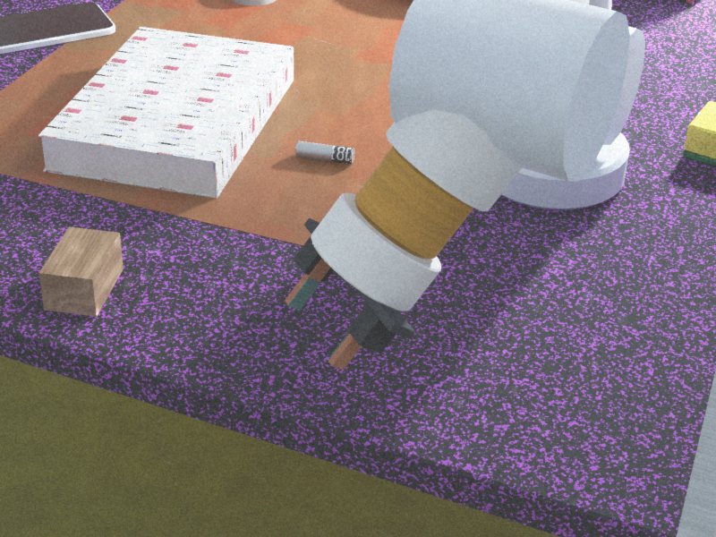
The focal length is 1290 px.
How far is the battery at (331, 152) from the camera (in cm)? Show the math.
Physical span ≈ 5.2 cm
Edges: (295, 148), (354, 156)
Span in the image = √((354 - 295)² + (156 - 148)²) = 60 px
Distance = focal length × physical span / span in the image = 1290 × 5.2 / 60 = 111.8 cm
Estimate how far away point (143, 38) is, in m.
1.25
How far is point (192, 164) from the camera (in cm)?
106.9
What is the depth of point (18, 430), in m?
2.16
